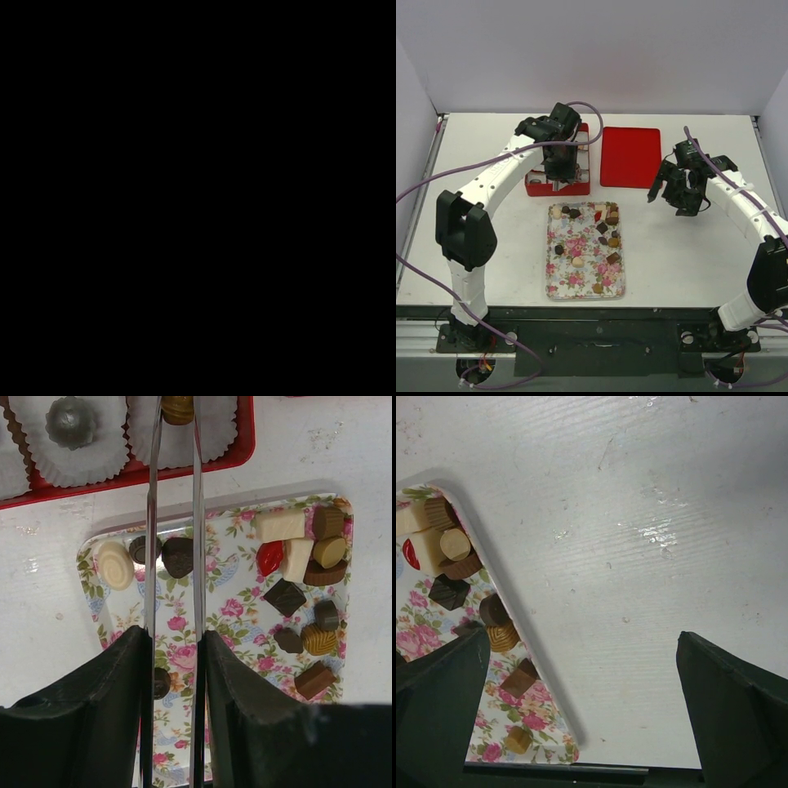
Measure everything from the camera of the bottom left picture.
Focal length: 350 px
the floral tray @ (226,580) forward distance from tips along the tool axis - 116 millimetres.
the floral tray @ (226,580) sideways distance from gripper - Right by 37 millimetres.
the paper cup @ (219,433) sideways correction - Right by 25 millimetres.
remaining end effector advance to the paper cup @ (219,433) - 150 millimetres.
